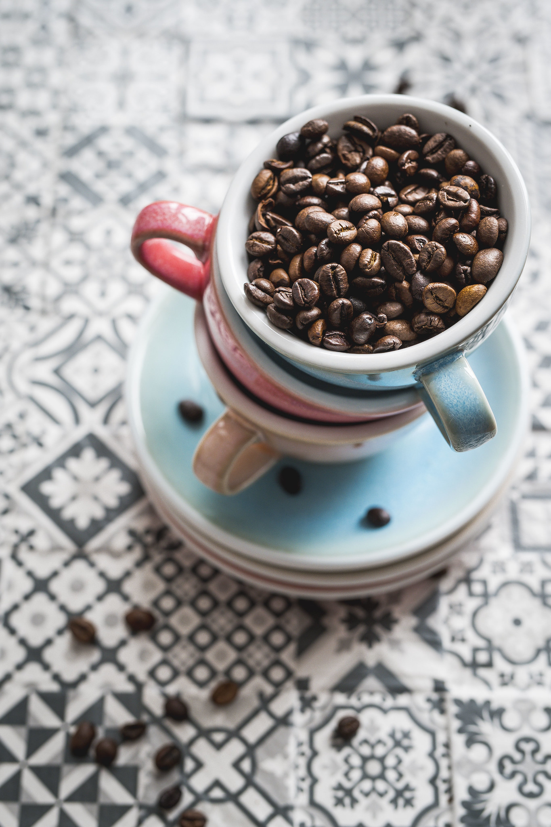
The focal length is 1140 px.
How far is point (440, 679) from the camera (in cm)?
42.5
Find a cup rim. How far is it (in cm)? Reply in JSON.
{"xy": [428, 345], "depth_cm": 31.5}
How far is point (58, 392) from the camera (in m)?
0.471
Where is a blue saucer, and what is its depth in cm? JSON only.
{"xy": [325, 490], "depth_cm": 41.0}
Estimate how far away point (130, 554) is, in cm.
44.7
